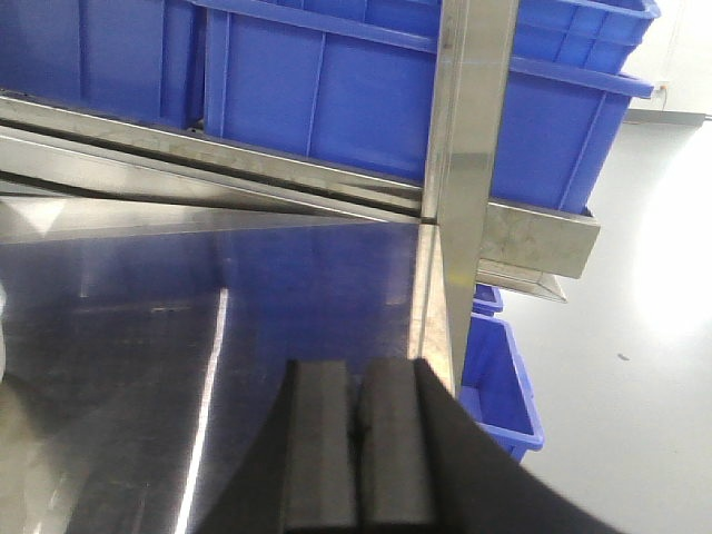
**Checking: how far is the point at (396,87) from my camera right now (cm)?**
54.5

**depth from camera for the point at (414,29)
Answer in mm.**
534

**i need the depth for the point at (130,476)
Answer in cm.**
25.2

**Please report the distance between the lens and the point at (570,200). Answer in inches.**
23.5

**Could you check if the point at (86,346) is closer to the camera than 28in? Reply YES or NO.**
YES

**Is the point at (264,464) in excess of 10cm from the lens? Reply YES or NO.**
NO

